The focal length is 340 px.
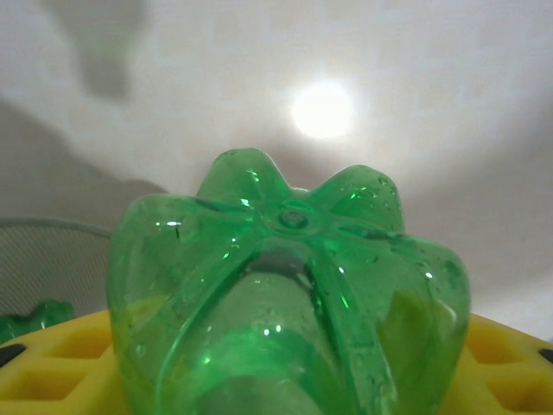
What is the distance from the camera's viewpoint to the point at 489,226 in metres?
0.445

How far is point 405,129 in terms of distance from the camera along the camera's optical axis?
349 millimetres

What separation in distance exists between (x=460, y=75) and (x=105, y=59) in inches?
12.74

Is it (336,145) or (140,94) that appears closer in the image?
(140,94)

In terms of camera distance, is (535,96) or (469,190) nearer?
(535,96)

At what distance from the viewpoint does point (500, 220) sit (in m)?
0.440

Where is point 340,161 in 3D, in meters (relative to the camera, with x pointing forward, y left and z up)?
(0.362, -0.070, 0.048)

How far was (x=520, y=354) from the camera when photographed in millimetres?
62

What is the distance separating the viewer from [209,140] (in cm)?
33.1

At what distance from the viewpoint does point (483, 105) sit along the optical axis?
1.128 feet

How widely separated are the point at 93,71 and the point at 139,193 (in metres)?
0.123

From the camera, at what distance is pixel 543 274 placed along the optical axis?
1.714 feet

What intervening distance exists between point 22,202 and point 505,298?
68.4 centimetres

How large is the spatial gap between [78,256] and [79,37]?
0.587 feet

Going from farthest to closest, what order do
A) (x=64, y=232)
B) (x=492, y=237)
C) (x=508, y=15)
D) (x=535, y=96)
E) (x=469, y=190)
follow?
(x=492, y=237)
(x=469, y=190)
(x=535, y=96)
(x=508, y=15)
(x=64, y=232)

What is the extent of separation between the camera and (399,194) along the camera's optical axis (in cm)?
39.4

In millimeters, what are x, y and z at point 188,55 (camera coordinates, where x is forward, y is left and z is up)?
(287, 74, 128)
